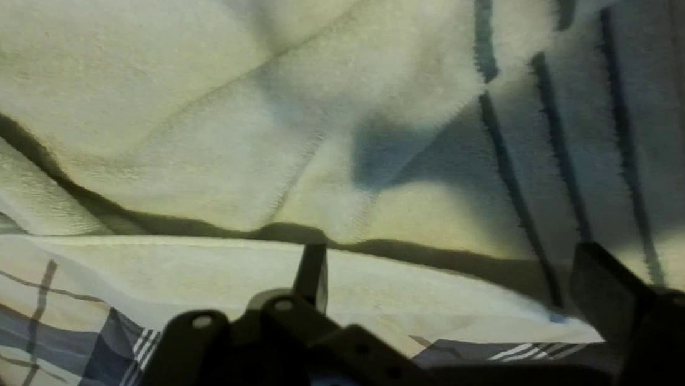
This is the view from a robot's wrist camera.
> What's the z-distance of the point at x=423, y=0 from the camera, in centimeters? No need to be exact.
19 centimeters
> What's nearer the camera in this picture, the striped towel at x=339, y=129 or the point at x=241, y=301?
the striped towel at x=339, y=129
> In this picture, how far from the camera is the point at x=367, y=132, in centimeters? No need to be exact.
22 centimeters
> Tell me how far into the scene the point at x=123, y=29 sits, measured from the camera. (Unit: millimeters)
240 millimeters
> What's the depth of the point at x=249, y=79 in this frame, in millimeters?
230 millimeters
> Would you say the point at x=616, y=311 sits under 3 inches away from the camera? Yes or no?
no
